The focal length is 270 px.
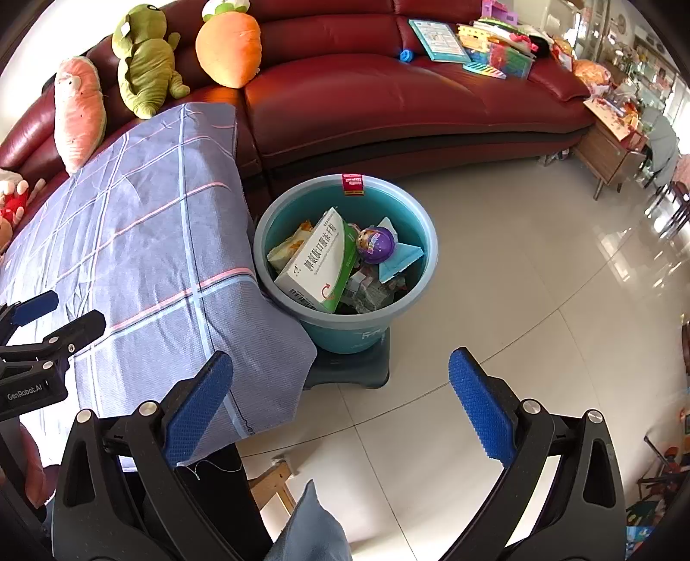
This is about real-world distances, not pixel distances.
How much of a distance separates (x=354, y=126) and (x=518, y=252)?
728 millimetres

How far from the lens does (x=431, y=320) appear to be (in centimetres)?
72.2

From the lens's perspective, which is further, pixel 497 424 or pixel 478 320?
pixel 478 320

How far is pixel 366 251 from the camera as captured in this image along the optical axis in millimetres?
340

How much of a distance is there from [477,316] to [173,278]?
0.766 meters

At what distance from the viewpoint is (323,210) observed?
41.3cm

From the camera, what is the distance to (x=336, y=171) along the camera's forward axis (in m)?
0.709

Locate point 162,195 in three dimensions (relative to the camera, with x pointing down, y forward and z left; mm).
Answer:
(-115, 296, 249)

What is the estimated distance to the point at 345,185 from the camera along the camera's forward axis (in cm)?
38.7

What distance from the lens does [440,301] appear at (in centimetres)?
74.7

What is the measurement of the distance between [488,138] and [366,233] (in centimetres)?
78.4

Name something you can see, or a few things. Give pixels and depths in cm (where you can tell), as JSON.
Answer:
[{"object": "teal bucket", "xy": [390, 207], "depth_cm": 38.9}, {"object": "light blue wrapper", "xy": [398, 261], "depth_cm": 33.6}, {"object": "purple egg-shaped toy", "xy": [377, 246], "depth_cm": 33.1}, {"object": "wooden side table", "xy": [612, 151]}, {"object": "dark red sofa", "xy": [388, 99], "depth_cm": 57.5}]

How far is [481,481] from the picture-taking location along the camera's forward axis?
484mm

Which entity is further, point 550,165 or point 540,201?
point 550,165

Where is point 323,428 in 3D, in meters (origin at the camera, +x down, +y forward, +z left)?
(0.379, 0.591, 0.045)

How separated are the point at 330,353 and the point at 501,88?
1106mm

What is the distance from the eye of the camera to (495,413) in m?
0.065

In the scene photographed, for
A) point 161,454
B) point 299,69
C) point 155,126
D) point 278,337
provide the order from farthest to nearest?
point 299,69
point 155,126
point 278,337
point 161,454
